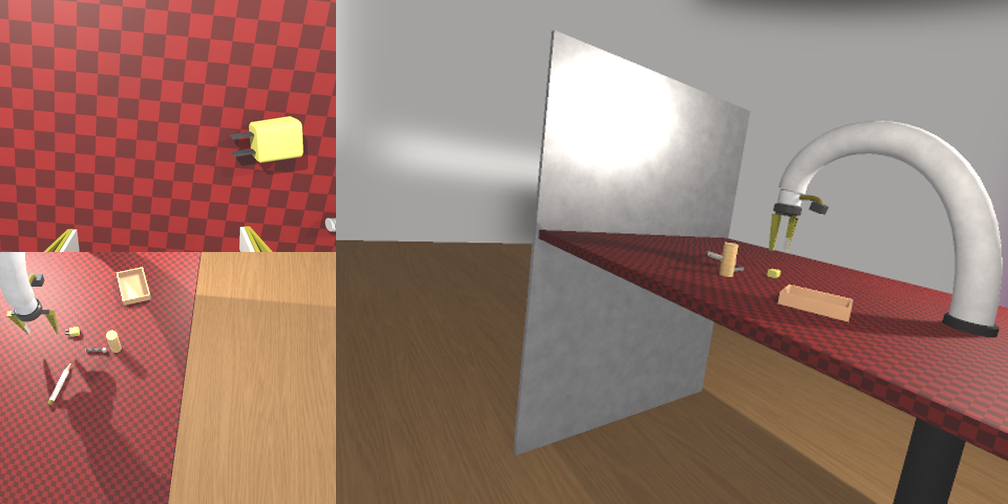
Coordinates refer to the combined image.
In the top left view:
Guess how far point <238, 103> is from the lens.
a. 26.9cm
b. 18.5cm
b
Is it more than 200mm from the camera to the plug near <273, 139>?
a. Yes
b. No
b
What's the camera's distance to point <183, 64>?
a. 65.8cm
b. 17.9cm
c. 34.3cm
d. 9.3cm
b
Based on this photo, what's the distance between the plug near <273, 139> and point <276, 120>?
1.5cm
